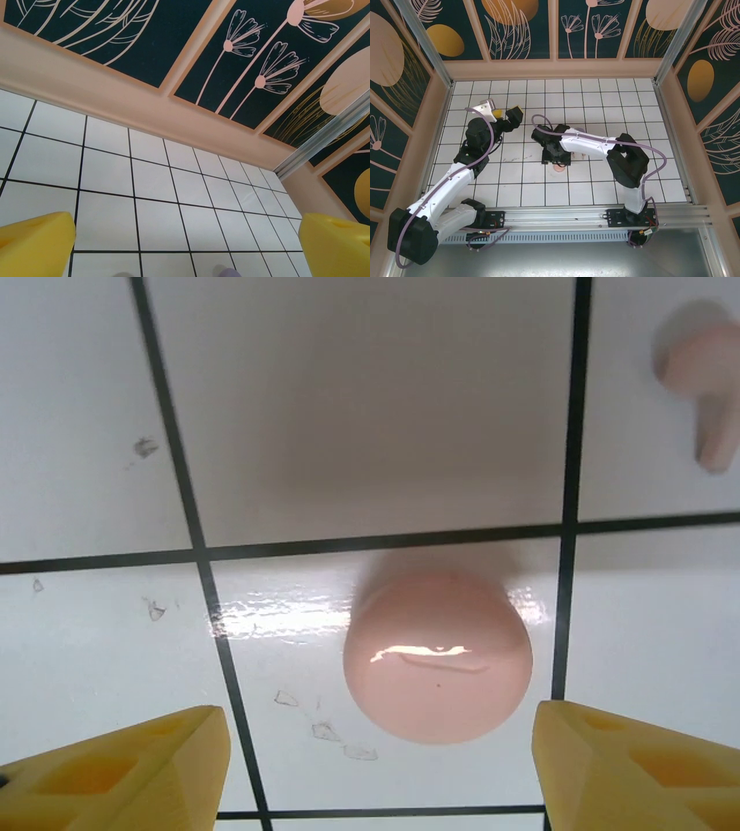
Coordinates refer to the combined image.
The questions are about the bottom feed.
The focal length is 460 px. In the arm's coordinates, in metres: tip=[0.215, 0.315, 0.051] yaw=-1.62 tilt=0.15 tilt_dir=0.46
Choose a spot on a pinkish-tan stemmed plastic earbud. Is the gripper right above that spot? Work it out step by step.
Pinkish-tan stemmed plastic earbud: pixel (703, 375)
Where the gripper would land: (384, 663)
Offset right in the picture ≈ 0.072 m
Offset up in the picture ≈ 0.068 m
Picture right, in the arm's axes = (cos(yaw), sin(yaw)) = (cos(-1.62), sin(-1.62)) = (-0.049, -0.999)
Picture up, in the arm's axes = (-sin(yaw), cos(yaw)) = (0.999, -0.049)
Move = offset right × picture right + offset up × picture up = 0.072 × (-0.049, -0.999) + 0.068 × (0.999, -0.049) = (0.064, -0.075) m
Target = tip + move = (0.215, 0.315) + (0.064, -0.075) = (0.279, 0.240) m
Length of the move = √(0.064² + (-0.075)²) = 0.099 m
Lined up (within 0.02 m)? 0.099 ≥ 0.02, so no
